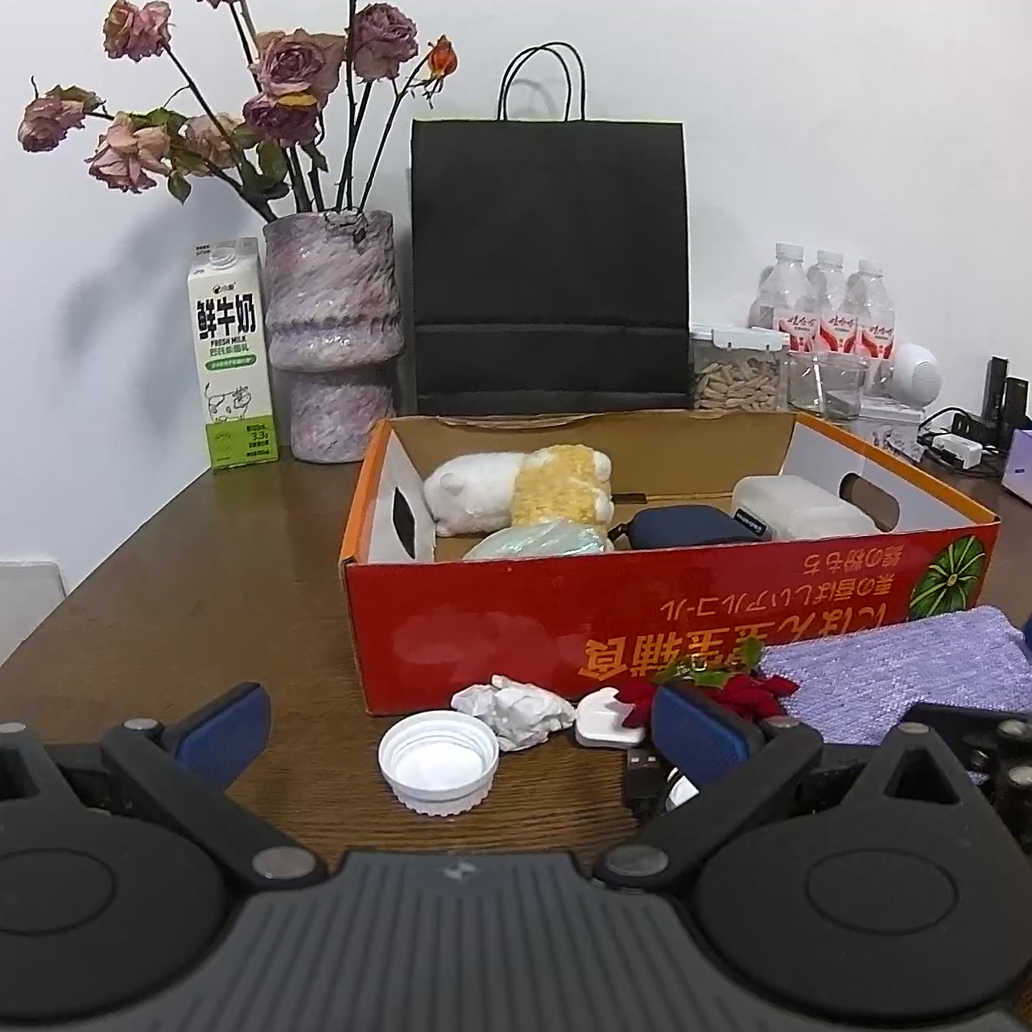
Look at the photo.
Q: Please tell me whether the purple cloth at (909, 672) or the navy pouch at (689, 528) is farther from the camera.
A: the navy pouch
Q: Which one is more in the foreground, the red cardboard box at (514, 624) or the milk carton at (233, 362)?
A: the red cardboard box
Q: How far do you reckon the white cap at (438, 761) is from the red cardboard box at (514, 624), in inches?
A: 2.3in
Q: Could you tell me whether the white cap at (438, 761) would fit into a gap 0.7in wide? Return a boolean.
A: false
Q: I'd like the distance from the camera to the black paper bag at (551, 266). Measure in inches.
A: 19.7in
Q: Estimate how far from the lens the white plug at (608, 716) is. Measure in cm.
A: 21.7cm
